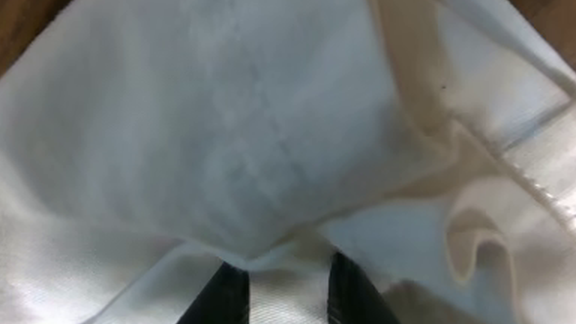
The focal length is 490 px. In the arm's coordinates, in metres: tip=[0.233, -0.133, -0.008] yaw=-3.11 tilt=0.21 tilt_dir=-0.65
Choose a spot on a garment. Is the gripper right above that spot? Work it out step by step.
Garment: at (291, 98)
Spot straight below the gripper: (289, 292)
Error right in the image ≈ 0.001 m
Error up in the image ≈ 0.040 m
Image right, in the arm's axes = (cos(yaw), sin(yaw)) = (cos(-3.11), sin(-3.11)) = (-1.000, -0.032)
Image up, in the arm's axes = (-sin(yaw), cos(yaw)) = (0.032, -1.000)
Move = error right × image right + error up × image up = 0.001 × (-1.000, -0.032) + 0.040 × (0.032, -1.000) = (0.000, -0.040) m
New position = tip + move = (0.233, -0.133) + (0.000, -0.040) = (0.233, -0.173) m
Length of the move = √(0.000² + (-0.040)²) = 0.040 m
Lined up (within 0.02 m)? 0.040 ≥ 0.02, so no
